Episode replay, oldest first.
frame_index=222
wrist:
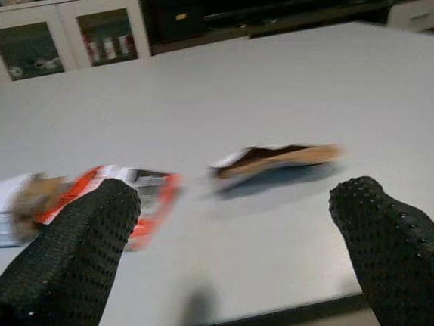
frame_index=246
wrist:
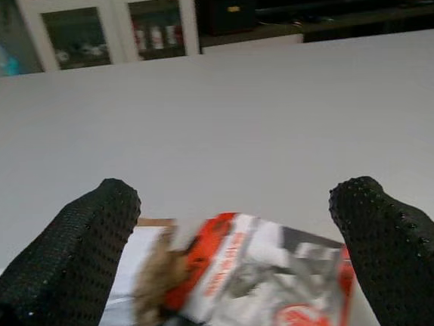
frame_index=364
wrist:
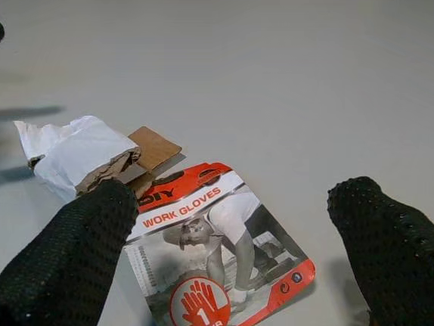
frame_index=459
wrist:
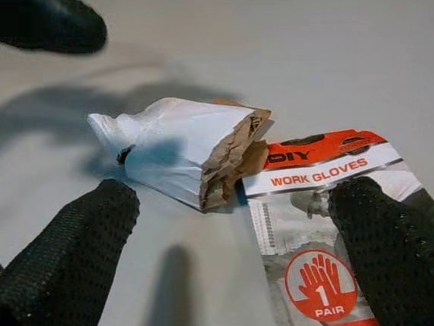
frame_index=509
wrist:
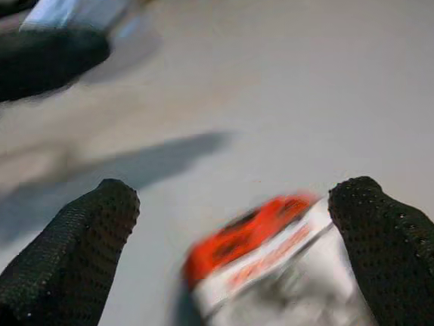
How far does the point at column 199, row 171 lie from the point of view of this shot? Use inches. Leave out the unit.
7.5
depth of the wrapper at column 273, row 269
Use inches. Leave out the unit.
4.8
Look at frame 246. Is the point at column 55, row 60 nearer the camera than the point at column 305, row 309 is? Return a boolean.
False
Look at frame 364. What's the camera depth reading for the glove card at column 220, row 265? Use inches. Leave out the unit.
5.2
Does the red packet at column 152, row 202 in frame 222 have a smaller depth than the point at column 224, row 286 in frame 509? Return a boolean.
False
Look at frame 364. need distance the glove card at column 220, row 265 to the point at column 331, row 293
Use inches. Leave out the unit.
1.9
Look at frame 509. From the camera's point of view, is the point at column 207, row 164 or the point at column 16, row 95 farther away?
point at column 207, row 164
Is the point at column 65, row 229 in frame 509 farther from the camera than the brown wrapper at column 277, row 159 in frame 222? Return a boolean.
False
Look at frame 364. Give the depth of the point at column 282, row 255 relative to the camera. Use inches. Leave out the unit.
5.3
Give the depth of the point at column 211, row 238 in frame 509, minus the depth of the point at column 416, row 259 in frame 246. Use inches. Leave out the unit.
2.8
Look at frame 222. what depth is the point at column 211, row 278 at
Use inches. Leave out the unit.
6.5
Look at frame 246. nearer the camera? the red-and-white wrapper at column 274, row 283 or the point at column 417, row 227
point at column 417, row 227
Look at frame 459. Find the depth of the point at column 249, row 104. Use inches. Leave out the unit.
7.7
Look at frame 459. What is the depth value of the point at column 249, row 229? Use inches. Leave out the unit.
5.3
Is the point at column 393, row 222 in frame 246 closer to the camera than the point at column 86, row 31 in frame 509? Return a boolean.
True
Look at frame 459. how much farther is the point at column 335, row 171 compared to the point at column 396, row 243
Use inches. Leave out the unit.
2.8
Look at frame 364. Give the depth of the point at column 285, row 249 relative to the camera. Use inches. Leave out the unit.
5.4
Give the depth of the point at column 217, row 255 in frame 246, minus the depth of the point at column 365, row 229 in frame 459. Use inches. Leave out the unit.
3.3
